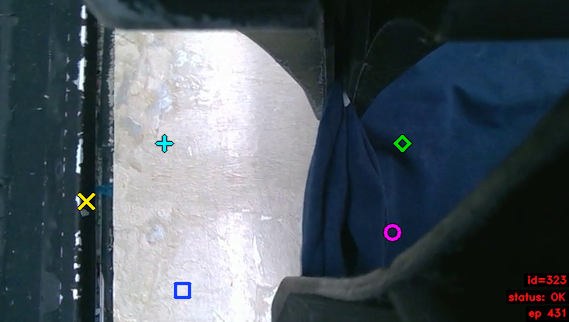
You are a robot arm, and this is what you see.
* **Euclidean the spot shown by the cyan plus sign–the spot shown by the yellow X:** 5.1 centimeters
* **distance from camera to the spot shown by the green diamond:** 17.7 centimeters
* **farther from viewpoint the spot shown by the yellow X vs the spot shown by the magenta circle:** the spot shown by the yellow X
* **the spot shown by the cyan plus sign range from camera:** 20.8 centimeters
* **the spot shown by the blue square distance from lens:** 19.2 centimeters
